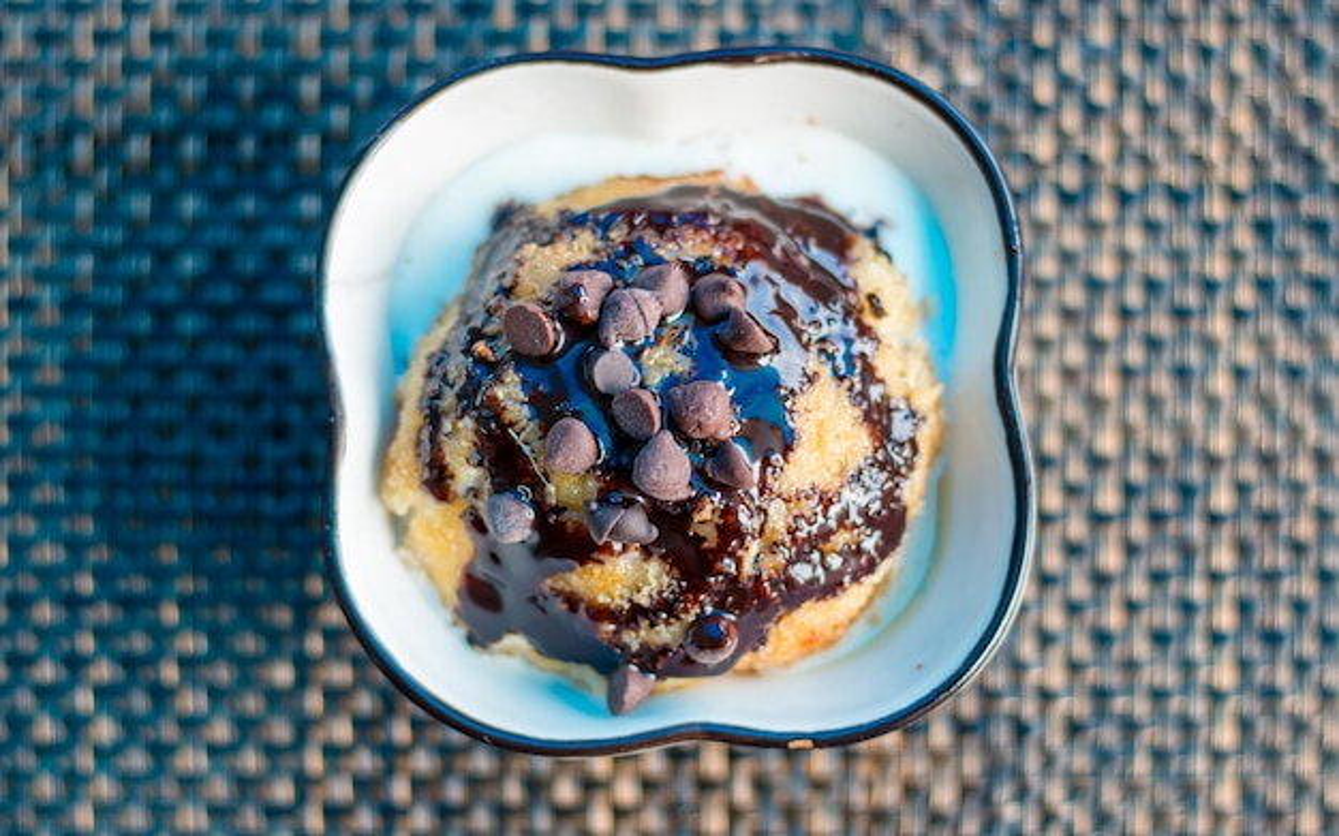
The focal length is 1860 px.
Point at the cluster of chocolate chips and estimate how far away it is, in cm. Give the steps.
Position in the image: (634, 398)
Opposite edges: (597, 542), (672, 261)
Apparent size = sqrt((672 - 597)^2 + (542 - 261)^2) = 291 px
Actual size: about 4.5 cm
Depth = focal length * actual size / apparent size = 1860 * 4.5 / 291 = 28.8 cm
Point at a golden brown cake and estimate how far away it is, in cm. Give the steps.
Position in the image: (666, 430)
Opposite edges: (405, 550), (918, 315)
Apparent size = sqrt((918 - 405)^2 + (550 - 315)^2) = 564 px
Actual size: about 9.1 cm
Depth = focal length * actual size / apparent size = 1860 * 9.1 / 564 = 30.0 cm
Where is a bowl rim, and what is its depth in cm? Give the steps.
Position in the image: (999, 394)
Opposite edges: (454, 728), (967, 125)
Apparent size = sqrt((967 - 454)^2 + (728 - 125)^2) = 792 px
Actual size: about 12.7 cm
Depth = focal length * actual size / apparent size = 1860 * 12.7 / 792 = 29.8 cm
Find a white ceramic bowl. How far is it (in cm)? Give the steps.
Position in the image: (685, 133)
Opposite edges: (409, 107), (993, 646)
Apparent size = sqrt((993 - 409)^2 + (646 - 107)^2) = 795 px
Actual size: about 13.6 cm
Depth = focal length * actual size / apparent size = 1860 * 13.6 / 795 = 31.8 cm
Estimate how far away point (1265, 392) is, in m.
0.360
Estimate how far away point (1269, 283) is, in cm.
36.2
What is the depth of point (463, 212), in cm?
33.2
